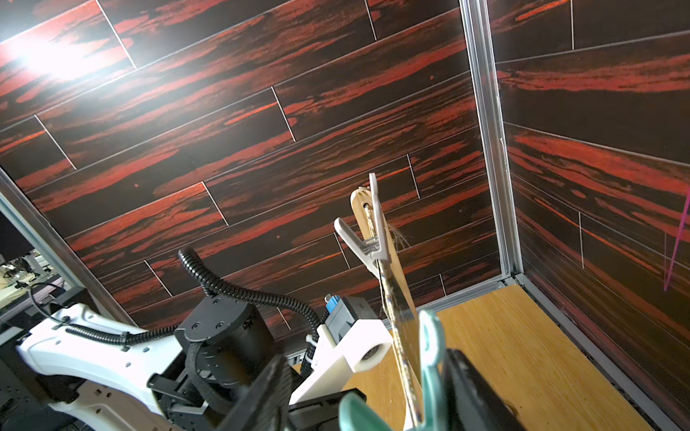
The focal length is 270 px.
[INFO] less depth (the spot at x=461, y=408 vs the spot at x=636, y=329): The spot at x=461, y=408.
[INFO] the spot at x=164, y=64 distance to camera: 56.2 centimetres.
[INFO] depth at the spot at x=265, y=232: 70.5 centimetres.
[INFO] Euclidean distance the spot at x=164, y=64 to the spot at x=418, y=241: 67.8 centimetres.
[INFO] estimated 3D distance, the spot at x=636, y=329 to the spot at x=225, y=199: 80.3 centimetres.
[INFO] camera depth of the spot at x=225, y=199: 67.0 centimetres.
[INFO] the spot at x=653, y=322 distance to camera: 35.3 centimetres.
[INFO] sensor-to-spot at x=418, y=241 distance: 72.9 centimetres.
